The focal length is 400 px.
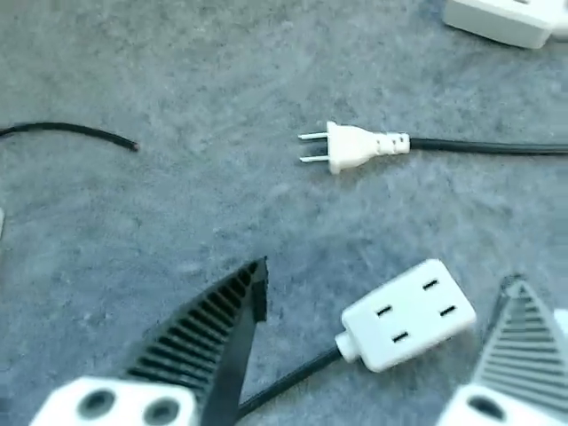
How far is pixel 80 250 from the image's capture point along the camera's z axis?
0.782ft

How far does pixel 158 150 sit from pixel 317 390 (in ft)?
0.54

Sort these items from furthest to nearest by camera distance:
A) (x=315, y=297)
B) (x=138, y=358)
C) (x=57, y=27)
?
(x=57, y=27)
(x=315, y=297)
(x=138, y=358)

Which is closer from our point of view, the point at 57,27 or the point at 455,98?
the point at 455,98

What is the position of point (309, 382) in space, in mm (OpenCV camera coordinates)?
(12, 78, 188)

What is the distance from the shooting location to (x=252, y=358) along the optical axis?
7.72 inches

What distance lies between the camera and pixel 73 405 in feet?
0.23

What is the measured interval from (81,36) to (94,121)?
75 mm

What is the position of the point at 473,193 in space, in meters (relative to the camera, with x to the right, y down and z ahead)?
(0.096, -0.011, 0.201)

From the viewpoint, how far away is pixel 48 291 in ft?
0.77

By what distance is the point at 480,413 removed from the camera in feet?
0.23

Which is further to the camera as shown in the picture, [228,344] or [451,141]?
[451,141]

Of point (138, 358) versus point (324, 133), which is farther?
point (324, 133)

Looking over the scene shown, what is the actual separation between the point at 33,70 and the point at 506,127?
1.017 ft

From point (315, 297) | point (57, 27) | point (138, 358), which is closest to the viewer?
point (138, 358)

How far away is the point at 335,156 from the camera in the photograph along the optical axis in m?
0.21

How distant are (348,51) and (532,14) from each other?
0.316ft

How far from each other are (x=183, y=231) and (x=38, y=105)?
148mm

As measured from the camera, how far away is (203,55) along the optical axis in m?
0.26

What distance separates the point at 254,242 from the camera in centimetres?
21.5

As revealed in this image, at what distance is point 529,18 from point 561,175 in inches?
3.27

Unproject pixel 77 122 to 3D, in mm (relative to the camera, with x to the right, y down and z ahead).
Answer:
(-135, -61, 265)

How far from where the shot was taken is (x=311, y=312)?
0.20m
